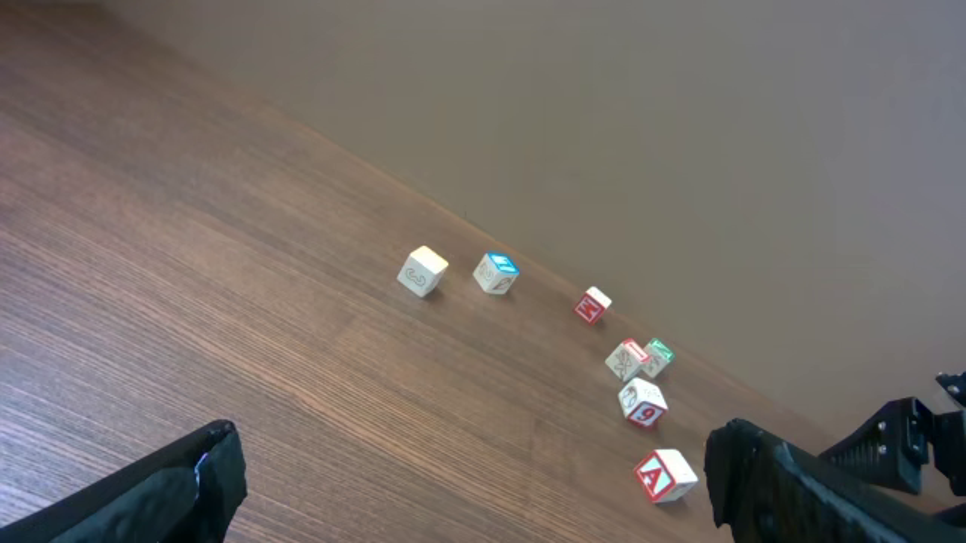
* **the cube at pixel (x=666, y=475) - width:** 4.0 cm
